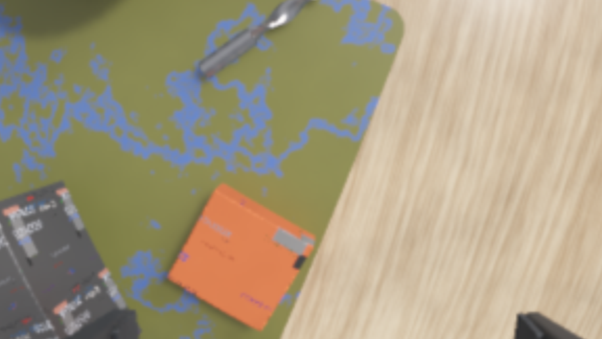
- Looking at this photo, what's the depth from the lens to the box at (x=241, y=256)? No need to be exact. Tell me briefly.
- Estimated at 299 mm.
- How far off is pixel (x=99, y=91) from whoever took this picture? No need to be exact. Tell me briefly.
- Pixel (x=99, y=91) sits about 313 mm away.
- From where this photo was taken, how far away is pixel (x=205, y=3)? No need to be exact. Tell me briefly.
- Close to 301 mm.
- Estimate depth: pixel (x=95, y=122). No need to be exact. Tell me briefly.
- Estimated at 317 mm.
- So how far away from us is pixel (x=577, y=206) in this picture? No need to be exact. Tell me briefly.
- Roughly 308 mm.
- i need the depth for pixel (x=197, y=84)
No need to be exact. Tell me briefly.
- I'd estimate 309 mm.
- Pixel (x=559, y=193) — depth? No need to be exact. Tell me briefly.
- It's roughly 307 mm from the lens.
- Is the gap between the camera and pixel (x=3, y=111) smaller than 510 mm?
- yep
